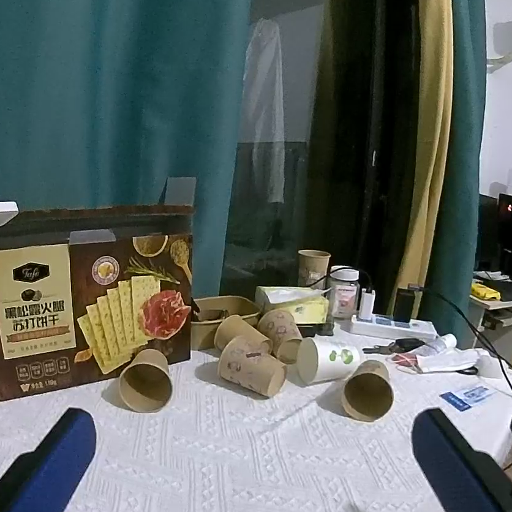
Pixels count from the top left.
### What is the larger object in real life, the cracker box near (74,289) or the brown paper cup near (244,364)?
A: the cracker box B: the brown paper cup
A

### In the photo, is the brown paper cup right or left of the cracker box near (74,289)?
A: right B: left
A

